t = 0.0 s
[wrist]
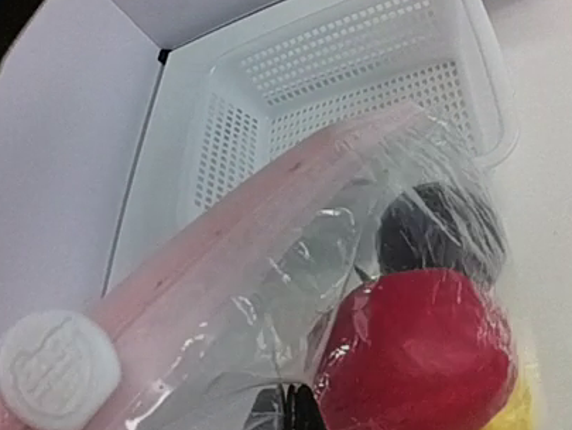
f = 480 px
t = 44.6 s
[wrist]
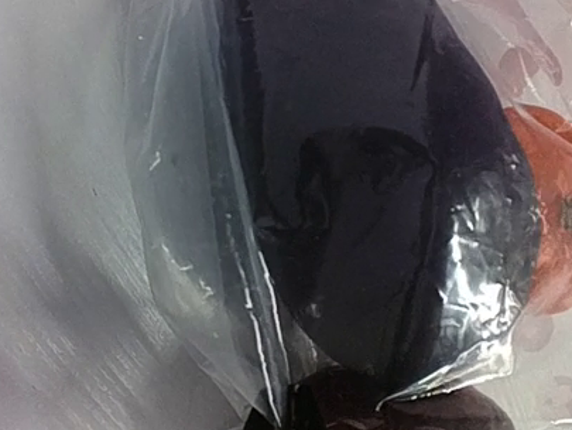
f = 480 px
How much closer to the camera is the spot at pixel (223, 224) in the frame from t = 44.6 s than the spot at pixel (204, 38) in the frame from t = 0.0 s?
73.4 cm.

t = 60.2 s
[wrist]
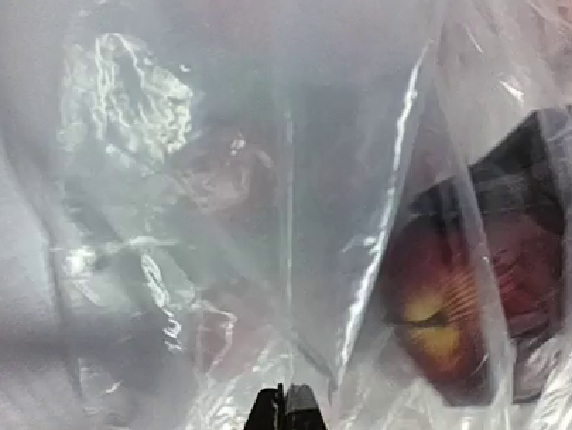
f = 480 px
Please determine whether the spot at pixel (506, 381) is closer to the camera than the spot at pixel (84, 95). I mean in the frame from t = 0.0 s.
Yes.

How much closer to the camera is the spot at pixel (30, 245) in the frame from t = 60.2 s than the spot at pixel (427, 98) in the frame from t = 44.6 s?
2.4 cm.

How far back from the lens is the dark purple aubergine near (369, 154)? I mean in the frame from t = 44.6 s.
Approximately 10.4 cm.

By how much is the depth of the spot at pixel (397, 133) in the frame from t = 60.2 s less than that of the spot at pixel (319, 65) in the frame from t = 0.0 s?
40.8 cm.

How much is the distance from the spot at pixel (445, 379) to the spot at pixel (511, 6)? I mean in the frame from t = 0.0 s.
Approximately 53.8 cm.

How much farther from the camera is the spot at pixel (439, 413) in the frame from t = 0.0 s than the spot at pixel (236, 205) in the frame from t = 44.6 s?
2.5 cm.

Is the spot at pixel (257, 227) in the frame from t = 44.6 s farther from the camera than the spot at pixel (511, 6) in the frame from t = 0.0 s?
No.

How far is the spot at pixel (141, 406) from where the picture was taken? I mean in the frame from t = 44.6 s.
Approximately 13.6 cm.

